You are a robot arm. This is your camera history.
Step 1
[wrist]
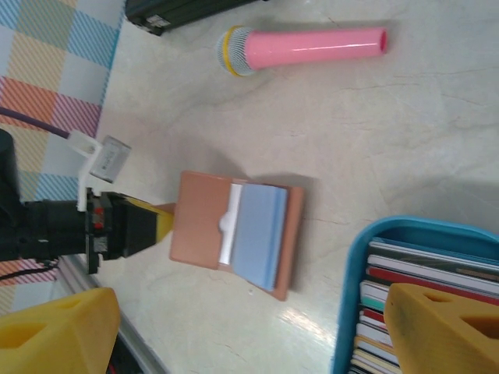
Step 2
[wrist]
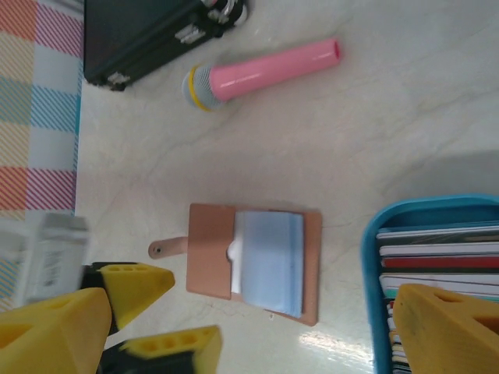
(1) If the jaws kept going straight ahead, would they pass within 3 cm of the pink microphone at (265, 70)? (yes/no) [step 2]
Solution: No.
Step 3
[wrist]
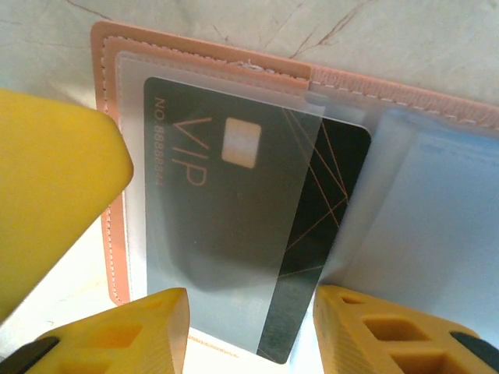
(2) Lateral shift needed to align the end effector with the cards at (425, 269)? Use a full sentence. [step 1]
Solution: The TCP must translate sideways to align with the cards at (425, 269), by 11.3 cm right.
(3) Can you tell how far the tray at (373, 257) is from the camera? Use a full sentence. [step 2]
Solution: The z-distance from the camera to the tray at (373, 257) is 22.0 cm.
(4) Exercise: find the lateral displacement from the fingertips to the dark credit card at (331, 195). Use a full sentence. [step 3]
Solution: With respect to the gripper tips, the lateral displacement of the dark credit card at (331, 195) is 2.0 cm right.
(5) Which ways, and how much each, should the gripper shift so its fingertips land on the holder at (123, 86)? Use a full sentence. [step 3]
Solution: For the tool tip to get to the holder at (123, 86), move it 3.6 cm left, 6.1 cm up and 2.0 cm forward.
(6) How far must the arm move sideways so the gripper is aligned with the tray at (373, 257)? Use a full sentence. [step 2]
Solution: The lateral offset of the tray at (373, 257) from the gripper fingertips is 9.0 cm right.
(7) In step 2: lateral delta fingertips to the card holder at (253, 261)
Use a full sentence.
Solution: The side offset from the fingertips to the card holder at (253, 261) works out to 0.6 cm right.
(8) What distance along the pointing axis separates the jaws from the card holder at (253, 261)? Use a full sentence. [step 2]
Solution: The gripper's remaining advance to be level with the card holder at (253, 261) is 18.8 cm.
